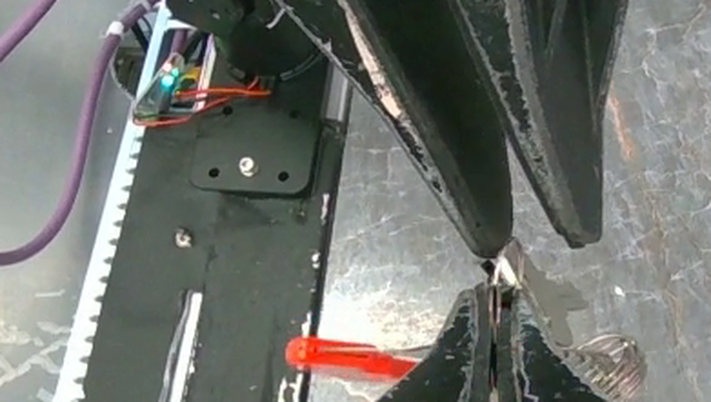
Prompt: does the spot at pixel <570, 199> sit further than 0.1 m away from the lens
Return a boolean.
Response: true

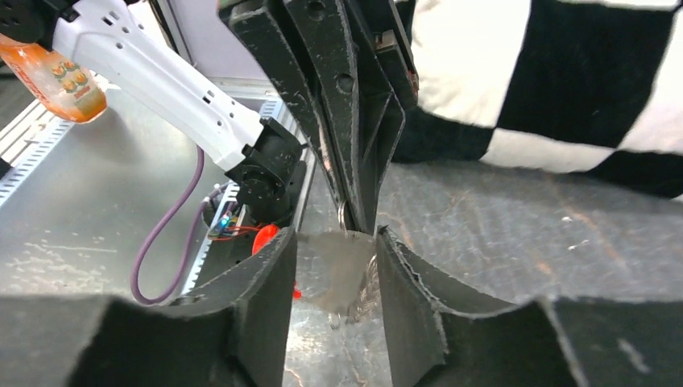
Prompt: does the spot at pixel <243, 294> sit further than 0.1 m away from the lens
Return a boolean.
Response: false

